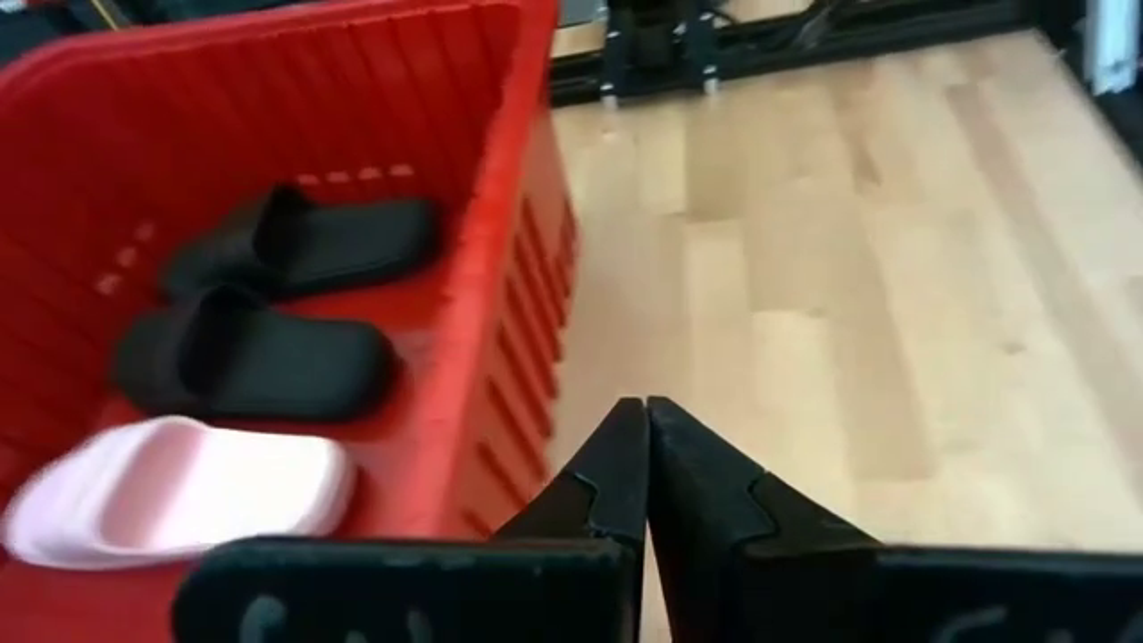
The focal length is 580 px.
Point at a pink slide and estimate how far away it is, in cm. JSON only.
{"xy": [175, 484], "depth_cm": 40.3}
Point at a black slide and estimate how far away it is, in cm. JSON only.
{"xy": [220, 358], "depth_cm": 47.2}
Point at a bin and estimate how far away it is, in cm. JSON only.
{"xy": [370, 99], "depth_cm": 47.2}
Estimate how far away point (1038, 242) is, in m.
0.414
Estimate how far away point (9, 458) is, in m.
0.428
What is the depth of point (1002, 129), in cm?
48.5
